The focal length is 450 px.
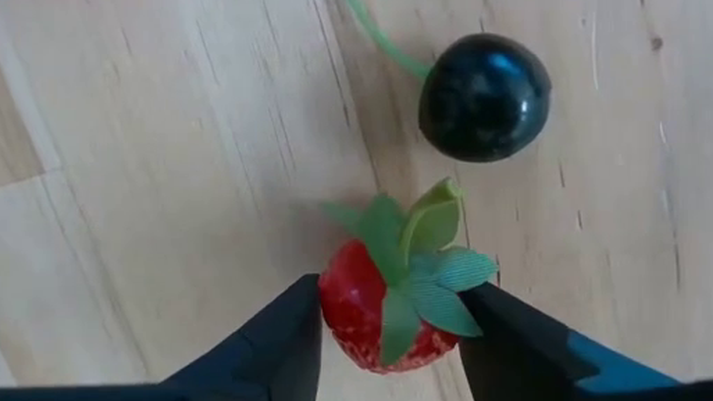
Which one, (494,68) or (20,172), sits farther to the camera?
(20,172)

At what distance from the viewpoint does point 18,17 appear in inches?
4.08

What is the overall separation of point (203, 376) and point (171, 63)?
0.073 meters

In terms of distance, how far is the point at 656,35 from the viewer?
9.3cm

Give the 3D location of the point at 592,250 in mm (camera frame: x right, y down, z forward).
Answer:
(54, 12, 104)

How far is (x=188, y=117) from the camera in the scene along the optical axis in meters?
0.105

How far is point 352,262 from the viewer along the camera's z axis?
94mm

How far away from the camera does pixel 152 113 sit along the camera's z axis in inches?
4.17

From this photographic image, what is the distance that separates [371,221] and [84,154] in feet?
0.237

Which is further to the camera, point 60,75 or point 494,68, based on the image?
point 60,75

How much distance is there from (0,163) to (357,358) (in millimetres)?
101

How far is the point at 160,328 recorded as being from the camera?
119mm

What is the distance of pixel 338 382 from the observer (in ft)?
0.387

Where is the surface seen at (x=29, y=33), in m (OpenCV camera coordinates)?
(-0.075, -0.038, 0.104)

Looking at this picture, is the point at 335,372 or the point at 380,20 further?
the point at 335,372

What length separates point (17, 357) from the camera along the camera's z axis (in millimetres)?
125

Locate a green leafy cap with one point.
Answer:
[389, 305]

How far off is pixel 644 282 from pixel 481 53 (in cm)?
6.7

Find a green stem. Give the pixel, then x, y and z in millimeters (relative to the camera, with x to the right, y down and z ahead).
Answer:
(400, 56), at (9, -31, 98)
